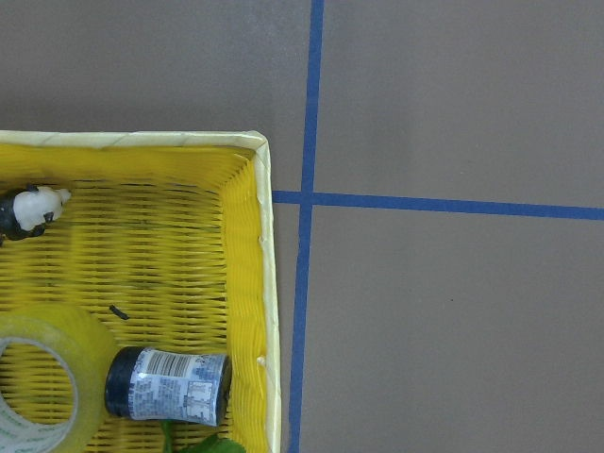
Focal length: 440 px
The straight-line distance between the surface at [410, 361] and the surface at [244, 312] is 15 cm.
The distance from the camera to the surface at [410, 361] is 36 cm.
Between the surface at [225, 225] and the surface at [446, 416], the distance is 24 cm.
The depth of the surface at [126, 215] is 33 cm.
